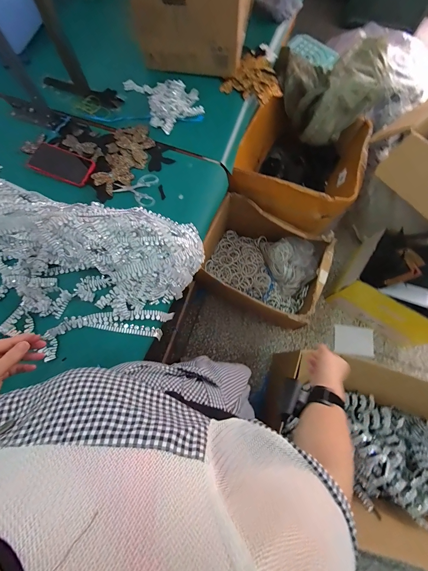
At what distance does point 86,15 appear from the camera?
0.963 m

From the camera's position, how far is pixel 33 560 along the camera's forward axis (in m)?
0.138

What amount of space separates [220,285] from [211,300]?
307 millimetres

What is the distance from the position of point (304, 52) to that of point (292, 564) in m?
1.826

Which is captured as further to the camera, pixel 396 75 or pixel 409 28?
pixel 409 28

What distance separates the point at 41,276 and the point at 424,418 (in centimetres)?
139.2

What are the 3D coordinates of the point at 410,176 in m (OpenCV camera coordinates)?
(0.763, -0.422, 1.043)

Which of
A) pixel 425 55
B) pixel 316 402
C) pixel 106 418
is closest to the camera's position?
pixel 106 418

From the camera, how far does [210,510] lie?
164 millimetres

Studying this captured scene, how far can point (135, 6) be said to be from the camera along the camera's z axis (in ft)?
2.248

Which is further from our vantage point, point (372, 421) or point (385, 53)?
point (385, 53)

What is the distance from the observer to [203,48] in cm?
75.8

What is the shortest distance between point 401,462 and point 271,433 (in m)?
1.010

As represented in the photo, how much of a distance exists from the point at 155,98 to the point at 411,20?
2.152 m

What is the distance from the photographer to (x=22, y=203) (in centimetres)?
63.8

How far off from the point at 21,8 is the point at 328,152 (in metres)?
1.210

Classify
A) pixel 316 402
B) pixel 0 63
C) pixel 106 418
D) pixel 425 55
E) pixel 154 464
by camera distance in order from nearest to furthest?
pixel 154 464
pixel 106 418
pixel 316 402
pixel 0 63
pixel 425 55

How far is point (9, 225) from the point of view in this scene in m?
0.601

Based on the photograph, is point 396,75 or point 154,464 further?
point 396,75

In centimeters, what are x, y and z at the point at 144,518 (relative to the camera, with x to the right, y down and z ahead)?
(-4.0, 13.3, 15.3)

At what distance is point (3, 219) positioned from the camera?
60.6 cm

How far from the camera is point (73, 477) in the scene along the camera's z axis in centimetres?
17.6

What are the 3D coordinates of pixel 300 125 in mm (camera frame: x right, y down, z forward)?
(394, -725, 1220)
